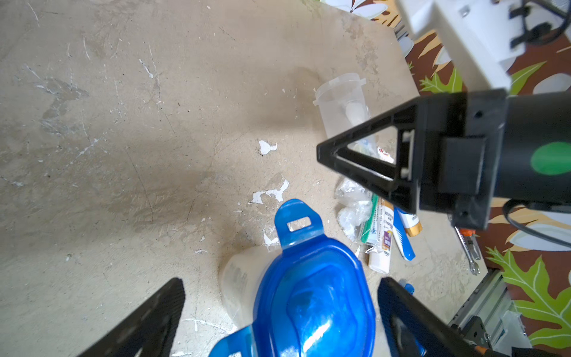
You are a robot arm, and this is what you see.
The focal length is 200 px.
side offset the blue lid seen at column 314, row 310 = right by 0.6 in
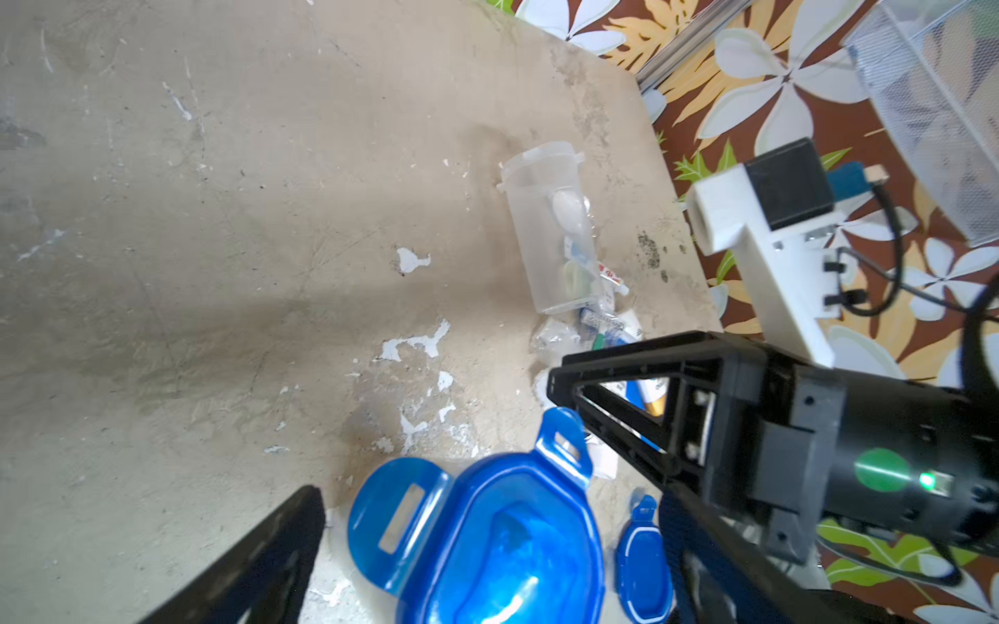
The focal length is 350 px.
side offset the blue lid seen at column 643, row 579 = right by 5.7 in
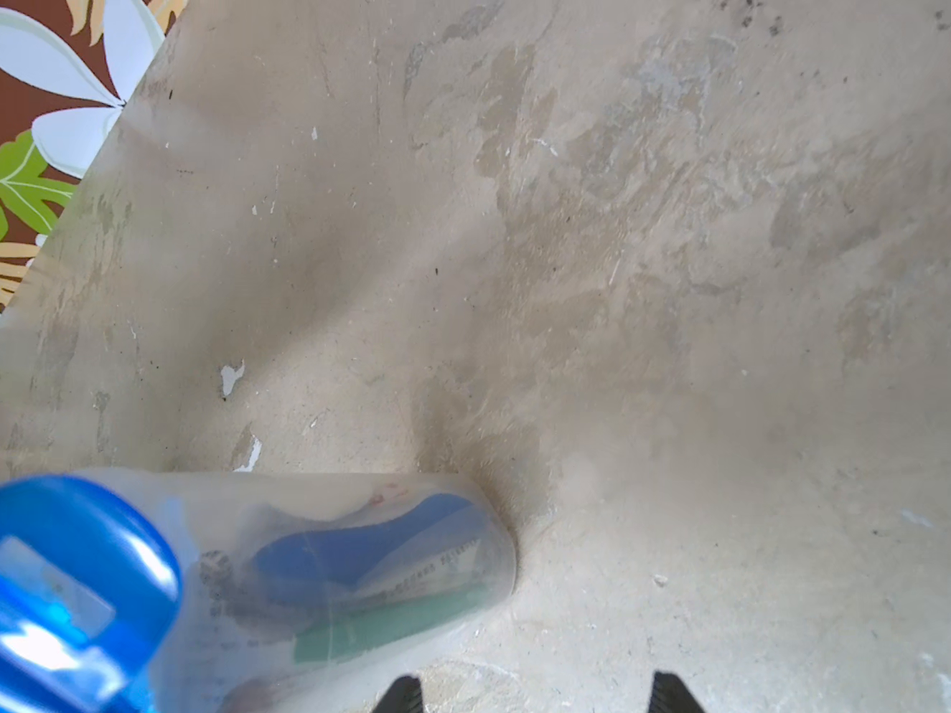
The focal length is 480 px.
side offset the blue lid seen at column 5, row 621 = left by 3.8 in
